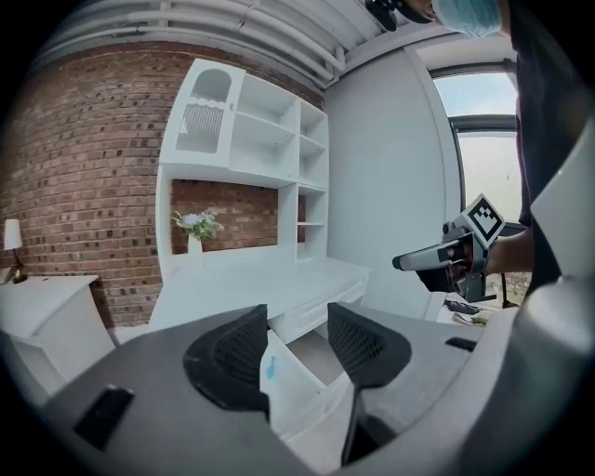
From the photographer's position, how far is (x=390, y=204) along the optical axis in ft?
3.034

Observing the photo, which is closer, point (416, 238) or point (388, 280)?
point (416, 238)

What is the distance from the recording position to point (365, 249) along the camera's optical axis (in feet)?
3.622

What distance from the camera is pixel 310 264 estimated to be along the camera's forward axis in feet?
2.851

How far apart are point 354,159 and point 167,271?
59.83 inches

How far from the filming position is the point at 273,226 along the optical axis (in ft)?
3.619

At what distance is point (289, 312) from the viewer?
0.429 meters

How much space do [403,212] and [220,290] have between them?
1.181 meters

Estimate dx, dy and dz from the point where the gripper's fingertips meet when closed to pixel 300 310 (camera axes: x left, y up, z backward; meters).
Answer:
(-0.005, -0.209, -0.351)

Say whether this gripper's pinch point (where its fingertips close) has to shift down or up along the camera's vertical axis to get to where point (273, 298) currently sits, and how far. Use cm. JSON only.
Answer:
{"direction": "down", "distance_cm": 17.4}

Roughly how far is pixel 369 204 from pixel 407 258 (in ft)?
3.341

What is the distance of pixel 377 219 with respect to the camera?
1.010 m

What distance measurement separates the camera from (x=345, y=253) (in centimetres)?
126.6

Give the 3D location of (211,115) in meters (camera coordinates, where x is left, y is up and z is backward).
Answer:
(0.393, 0.553, -0.467)

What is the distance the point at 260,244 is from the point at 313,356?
0.982 meters

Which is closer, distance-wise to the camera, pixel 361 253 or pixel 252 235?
pixel 252 235

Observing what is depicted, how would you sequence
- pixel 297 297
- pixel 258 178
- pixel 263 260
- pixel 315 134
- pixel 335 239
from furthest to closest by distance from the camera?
1. pixel 335 239
2. pixel 315 134
3. pixel 263 260
4. pixel 258 178
5. pixel 297 297

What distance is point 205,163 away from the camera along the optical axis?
0.498 metres

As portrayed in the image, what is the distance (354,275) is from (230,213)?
33.75 inches

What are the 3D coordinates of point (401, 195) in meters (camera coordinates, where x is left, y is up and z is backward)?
(-0.747, 0.288, -0.854)

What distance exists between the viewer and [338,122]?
118.0cm

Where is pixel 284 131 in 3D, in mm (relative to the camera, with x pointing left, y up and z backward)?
(80, 643, -748)

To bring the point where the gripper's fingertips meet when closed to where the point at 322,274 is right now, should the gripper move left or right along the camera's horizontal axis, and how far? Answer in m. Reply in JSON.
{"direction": "right", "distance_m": 0.124}

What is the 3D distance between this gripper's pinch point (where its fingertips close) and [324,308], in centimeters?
52.1

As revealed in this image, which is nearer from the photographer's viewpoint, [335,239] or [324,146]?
[324,146]

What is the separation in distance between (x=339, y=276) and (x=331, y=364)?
76.4cm

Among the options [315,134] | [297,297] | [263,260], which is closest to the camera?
[297,297]
